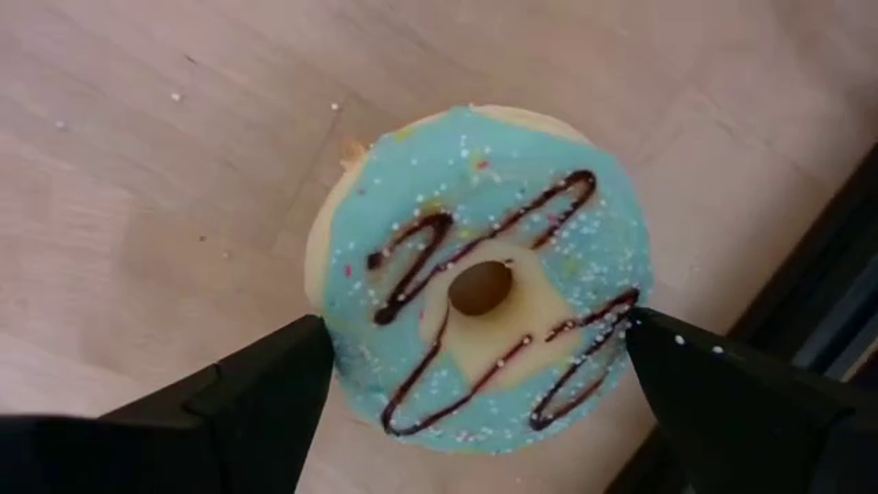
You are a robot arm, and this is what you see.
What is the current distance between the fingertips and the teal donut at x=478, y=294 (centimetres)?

0.8 centimetres.

